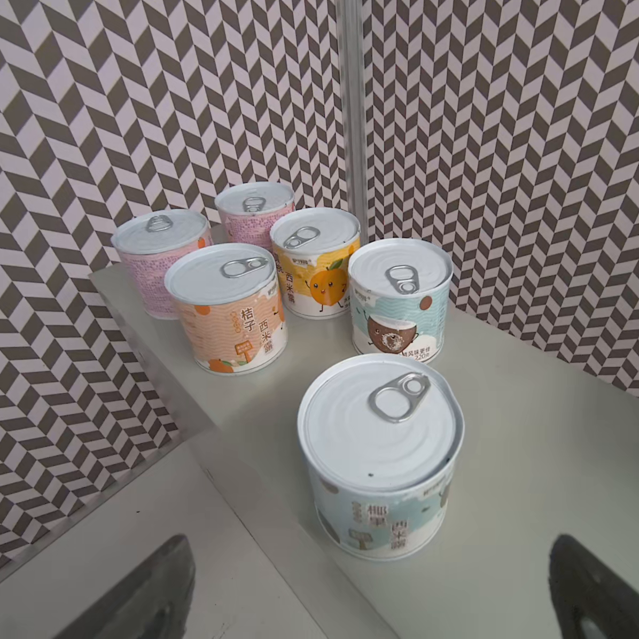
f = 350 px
Input: Am I right that the light blue-white can at (380, 417) is wider than 6.1 in?
(A) No
(B) Yes
Output: (A) No
Input: Next: overall length of the pale pull-tab lid at (412, 383).
(A) 1.2 in
(B) 0.7 in
Output: (A) 1.2 in
Input: how wide would u say the pale pull-tab lid at (412, 383) is
Output: 0.8 in
Input: Give the depth of the light blue-white can at (380, 417) relative to the camera.
(A) 3.0 in
(B) 6.5 in
Output: (B) 6.5 in
Input: Depth reading at the pale pull-tab lid at (412, 383)?
(A) 4.3 in
(B) 7.0 in
Output: (B) 7.0 in
Input: how far apart the pale pull-tab lid at (412, 383) and the light blue-white can at (380, 417)
(A) 2.0 in
(B) 0.3 in
(C) 1.0 in
(D) 0.5 in
Output: (C) 1.0 in
